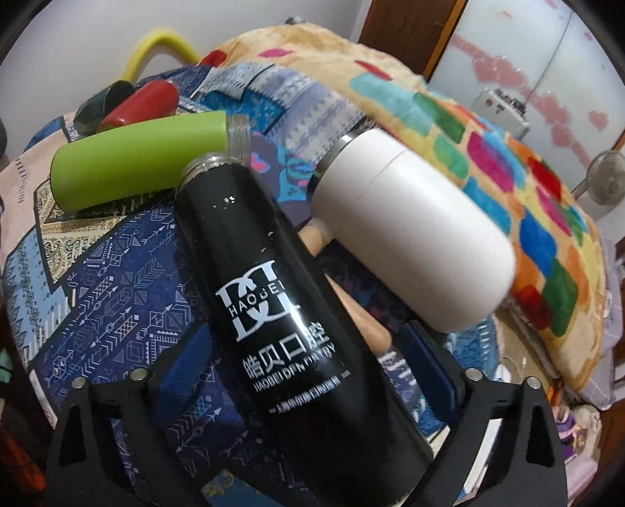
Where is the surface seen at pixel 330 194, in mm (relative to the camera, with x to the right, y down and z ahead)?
(11, -35, 139)

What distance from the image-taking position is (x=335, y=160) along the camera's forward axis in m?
0.13

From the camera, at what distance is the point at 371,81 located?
392 millimetres

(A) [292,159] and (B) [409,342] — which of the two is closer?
(B) [409,342]

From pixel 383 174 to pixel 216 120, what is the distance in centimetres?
12.5

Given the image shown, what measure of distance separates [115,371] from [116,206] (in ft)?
0.46

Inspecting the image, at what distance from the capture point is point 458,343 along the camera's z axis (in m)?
0.20

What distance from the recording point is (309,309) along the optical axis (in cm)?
9.0

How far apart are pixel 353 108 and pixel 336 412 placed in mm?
429

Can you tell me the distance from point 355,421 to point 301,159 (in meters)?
0.23

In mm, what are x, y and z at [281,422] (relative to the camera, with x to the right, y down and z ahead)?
(-11, 65, 76)

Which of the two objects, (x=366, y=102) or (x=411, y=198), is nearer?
(x=411, y=198)

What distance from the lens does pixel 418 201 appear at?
0.395 feet

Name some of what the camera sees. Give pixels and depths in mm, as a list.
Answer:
- white cup (411, 230): 122 mm
- green cup (136, 164): 137 mm

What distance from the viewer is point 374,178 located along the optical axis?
126 millimetres

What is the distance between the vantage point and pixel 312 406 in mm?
75

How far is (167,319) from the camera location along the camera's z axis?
0.424 feet

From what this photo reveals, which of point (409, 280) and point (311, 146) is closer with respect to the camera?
point (409, 280)
